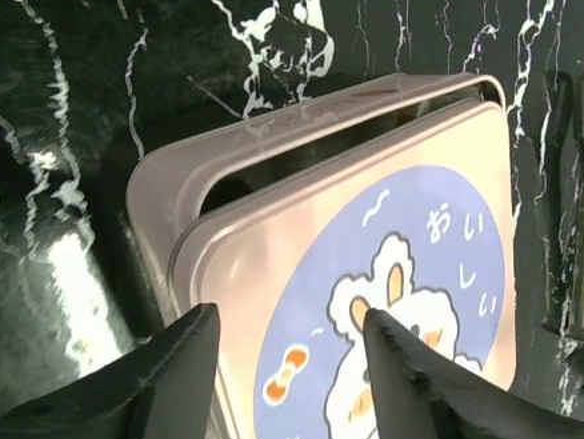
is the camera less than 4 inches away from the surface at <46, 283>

No.

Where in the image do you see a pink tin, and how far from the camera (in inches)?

<156, 208>, 7 inches

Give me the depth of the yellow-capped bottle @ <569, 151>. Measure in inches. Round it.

I can't tell, because I don't see any yellow-capped bottle.

